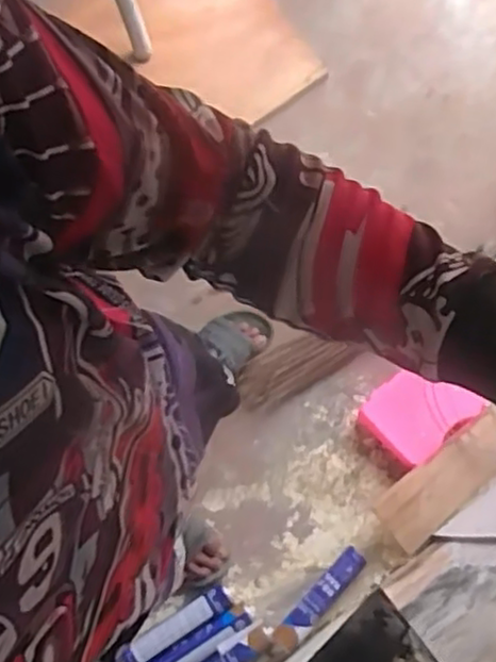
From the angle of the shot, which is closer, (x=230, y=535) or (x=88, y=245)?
(x=88, y=245)

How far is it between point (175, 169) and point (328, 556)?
3.808ft

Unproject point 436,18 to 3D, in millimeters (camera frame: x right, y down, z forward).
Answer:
(454, -750, 1730)

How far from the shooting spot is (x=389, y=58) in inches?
69.04

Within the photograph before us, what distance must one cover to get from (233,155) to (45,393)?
6.29 inches

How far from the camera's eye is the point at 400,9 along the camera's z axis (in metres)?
1.753

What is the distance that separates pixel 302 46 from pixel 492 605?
1.312 metres

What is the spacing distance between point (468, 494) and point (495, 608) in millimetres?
675

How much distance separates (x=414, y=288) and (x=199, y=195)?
115 millimetres

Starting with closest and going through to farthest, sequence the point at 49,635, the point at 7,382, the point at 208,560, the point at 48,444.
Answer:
the point at 7,382
the point at 48,444
the point at 49,635
the point at 208,560

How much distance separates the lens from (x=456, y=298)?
34.2 cm

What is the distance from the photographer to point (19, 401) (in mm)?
288

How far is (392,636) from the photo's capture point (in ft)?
1.344

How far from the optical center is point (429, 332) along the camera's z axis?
350 millimetres

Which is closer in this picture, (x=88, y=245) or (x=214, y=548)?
(x=88, y=245)

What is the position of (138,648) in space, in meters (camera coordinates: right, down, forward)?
(-0.196, 0.573, 1.344)

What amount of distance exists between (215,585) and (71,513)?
1.049m

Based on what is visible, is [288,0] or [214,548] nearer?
[214,548]

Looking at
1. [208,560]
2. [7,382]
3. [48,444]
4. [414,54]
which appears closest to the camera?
[7,382]

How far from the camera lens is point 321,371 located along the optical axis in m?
1.463

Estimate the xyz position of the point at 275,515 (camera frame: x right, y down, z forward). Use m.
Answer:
(0.053, 0.354, 1.415)

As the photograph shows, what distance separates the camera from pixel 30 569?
1.159 feet

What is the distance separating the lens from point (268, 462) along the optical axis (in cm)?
143.7
